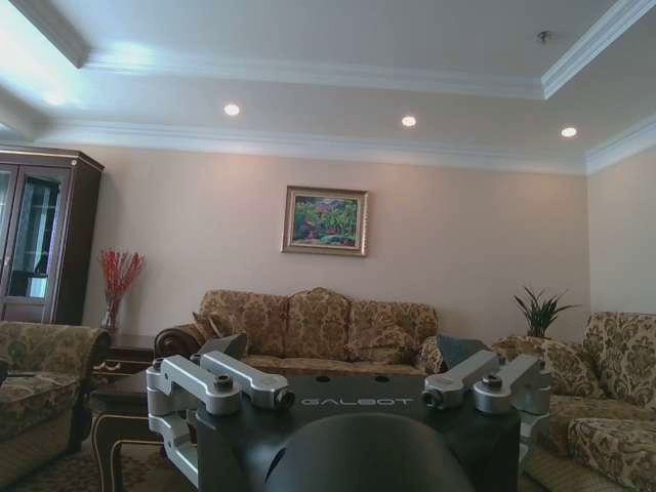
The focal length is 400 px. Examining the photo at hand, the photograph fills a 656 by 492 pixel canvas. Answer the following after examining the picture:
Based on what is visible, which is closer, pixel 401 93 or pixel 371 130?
pixel 401 93

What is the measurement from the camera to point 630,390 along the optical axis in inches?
83.62

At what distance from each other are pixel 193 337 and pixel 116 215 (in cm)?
167.8

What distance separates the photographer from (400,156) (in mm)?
3849

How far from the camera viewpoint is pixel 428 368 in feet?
8.701

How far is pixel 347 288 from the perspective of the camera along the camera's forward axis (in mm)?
3666

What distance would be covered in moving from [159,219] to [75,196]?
69.5 centimetres

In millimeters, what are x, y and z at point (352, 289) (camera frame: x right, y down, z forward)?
(267, 374, 3666)

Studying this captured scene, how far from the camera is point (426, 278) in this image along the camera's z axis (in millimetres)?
3695

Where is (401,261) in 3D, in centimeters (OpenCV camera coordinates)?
(72.5, 12.3, 371.1)

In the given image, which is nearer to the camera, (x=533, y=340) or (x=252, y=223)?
(x=533, y=340)

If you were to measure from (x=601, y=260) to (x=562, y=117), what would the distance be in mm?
1382

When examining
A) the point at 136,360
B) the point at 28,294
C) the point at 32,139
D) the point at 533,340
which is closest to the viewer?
the point at 533,340

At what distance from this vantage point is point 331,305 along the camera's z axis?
133.41 inches

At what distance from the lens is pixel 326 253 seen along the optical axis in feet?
12.155

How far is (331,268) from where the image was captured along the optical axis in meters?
3.690

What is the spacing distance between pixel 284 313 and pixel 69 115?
2.697m

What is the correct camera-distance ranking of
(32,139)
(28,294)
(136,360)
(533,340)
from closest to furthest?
1. (533,340)
2. (136,360)
3. (28,294)
4. (32,139)

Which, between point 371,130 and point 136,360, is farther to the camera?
point 371,130

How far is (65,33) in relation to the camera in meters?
2.648

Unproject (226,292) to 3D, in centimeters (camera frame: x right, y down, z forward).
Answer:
(-81.6, 37.2, 338.5)

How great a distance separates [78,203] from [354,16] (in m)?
2.689

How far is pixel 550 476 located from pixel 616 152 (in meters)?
2.950
